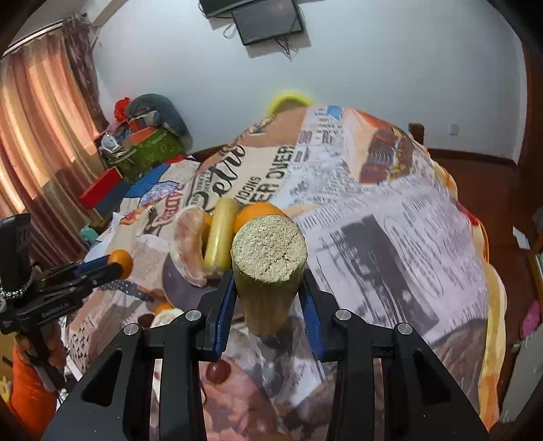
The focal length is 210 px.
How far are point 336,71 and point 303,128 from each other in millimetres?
933

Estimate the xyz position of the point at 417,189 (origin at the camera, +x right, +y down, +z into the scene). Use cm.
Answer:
(25.3, -5.9, 27.9)

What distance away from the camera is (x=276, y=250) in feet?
0.31

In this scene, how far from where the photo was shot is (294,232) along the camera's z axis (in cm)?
9.9

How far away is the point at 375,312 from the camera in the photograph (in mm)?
175

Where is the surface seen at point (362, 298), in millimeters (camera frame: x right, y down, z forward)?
(99, 75, 188)

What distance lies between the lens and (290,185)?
387 mm

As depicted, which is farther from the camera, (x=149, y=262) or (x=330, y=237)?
(x=149, y=262)

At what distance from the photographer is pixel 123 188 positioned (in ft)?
3.27

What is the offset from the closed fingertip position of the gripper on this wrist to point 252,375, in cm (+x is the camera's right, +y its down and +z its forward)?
(-1.3, 10.3, 3.0)

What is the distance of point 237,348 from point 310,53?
4.804 ft

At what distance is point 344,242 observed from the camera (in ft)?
0.81

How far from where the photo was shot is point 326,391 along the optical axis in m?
0.13

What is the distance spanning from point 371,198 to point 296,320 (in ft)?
0.69

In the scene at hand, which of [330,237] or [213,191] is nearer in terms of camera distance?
[330,237]

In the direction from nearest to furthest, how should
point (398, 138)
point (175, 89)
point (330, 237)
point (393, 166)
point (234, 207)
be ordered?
point (330, 237), point (234, 207), point (393, 166), point (398, 138), point (175, 89)

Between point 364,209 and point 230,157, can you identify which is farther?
point 230,157

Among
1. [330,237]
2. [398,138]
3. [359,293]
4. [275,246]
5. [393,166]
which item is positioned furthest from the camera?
[398,138]

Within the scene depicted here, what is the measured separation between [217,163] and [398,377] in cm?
51.2

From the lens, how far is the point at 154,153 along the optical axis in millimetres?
1399

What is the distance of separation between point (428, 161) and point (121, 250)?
24.06 inches

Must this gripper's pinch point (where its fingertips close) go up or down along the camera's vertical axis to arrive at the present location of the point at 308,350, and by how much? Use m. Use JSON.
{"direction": "down", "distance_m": 0.078}

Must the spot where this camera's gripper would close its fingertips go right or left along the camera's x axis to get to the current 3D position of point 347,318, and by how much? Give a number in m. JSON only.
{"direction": "right", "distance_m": 0.031}

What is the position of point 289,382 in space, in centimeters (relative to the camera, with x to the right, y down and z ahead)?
(2.1, 13.9, 14.6)

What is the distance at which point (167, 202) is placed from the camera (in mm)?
428

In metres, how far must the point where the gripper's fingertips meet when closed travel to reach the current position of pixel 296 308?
0.09

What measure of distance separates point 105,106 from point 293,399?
8.194 ft
